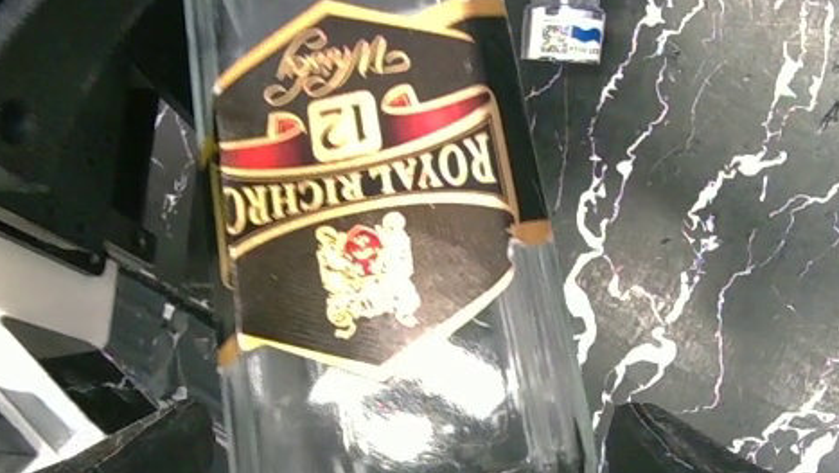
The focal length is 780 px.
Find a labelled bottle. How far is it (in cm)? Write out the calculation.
Location: (405, 407)
Edges: (229, 335), (562, 301)
Size in the image = √((562 - 229)² + (335 - 301)²) = 335 px
True size ≈ 6.1 cm
Distance from the camera = focal length · true size / size in the image = 780 · 6.1 / 335 = 14.2 cm
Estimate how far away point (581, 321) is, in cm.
39.9
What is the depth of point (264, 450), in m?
0.138
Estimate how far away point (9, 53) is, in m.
0.124
